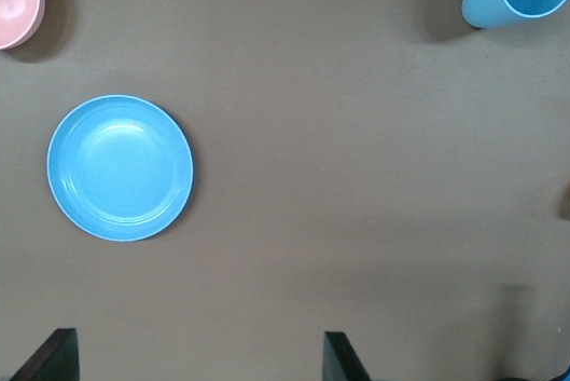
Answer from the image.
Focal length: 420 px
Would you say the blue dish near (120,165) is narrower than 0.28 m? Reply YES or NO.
YES
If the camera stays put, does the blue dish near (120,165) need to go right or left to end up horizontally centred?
right
